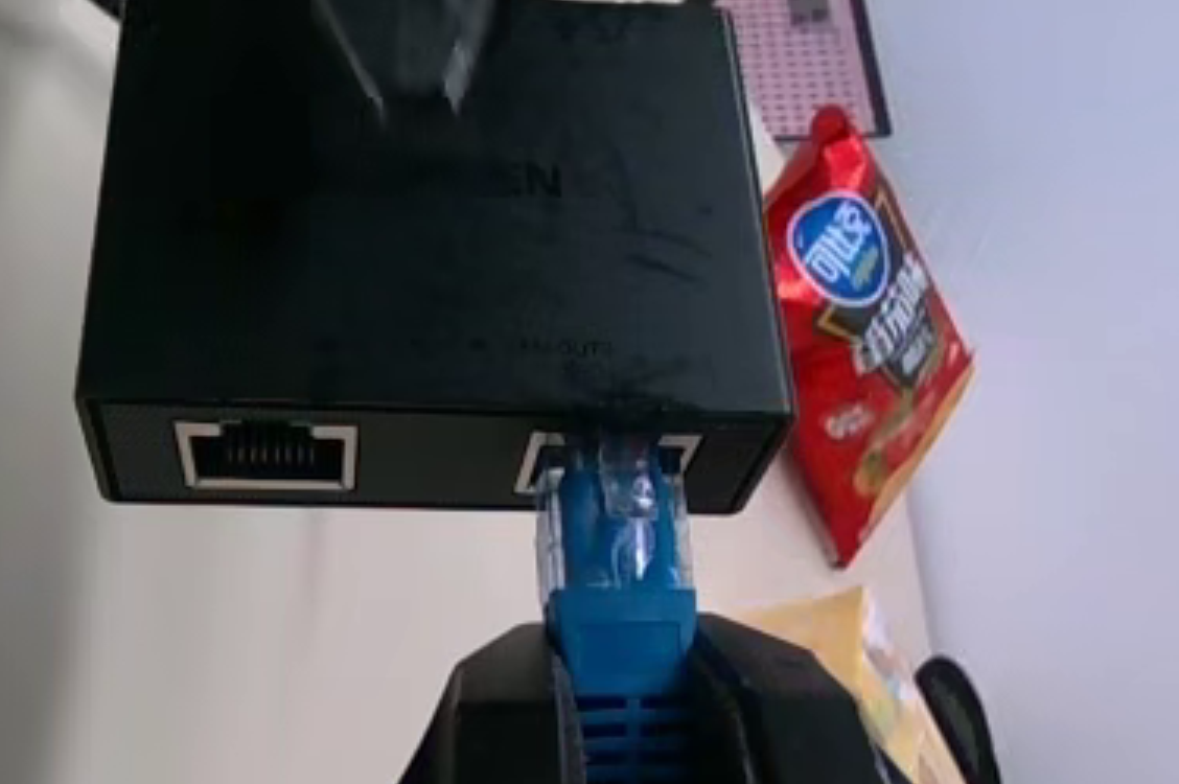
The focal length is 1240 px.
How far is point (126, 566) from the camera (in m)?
0.239
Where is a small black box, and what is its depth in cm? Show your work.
Pixel: (434, 236)
Endpoints: (95, 234), (763, 247)
Apparent span = √((763 - 95)² + (247 - 234)²) = 668 px
True span ≈ 6.2 cm
Distance = focal length × true span / apparent span = 1240 × 6.2 / 668 = 11.5 cm
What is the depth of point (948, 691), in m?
0.633
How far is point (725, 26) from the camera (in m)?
0.133
